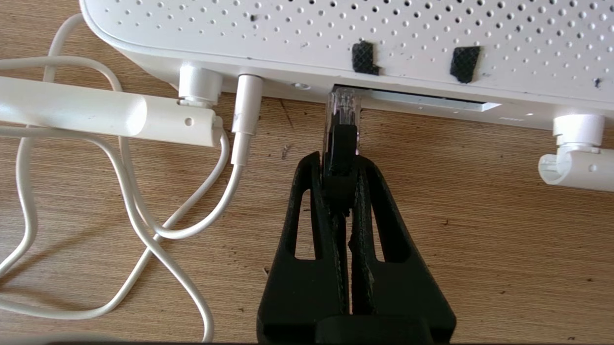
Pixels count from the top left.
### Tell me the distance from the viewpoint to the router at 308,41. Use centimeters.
10.9 centimeters

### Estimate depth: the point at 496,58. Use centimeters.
11.1 centimeters

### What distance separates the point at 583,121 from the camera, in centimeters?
12.5 centimeters

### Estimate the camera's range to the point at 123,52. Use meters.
0.114 meters

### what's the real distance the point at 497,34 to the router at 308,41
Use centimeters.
6.5 centimeters

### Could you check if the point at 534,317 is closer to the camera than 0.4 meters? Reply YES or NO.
YES

